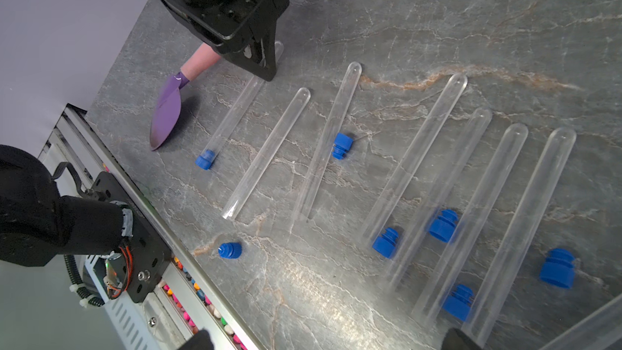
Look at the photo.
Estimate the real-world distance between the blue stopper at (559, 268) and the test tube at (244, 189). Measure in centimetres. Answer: They're about 26.2 cm apart.
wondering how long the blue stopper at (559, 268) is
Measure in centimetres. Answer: Approximately 2.3 cm.
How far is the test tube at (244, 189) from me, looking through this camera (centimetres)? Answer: Somewhere near 26.7 cm.
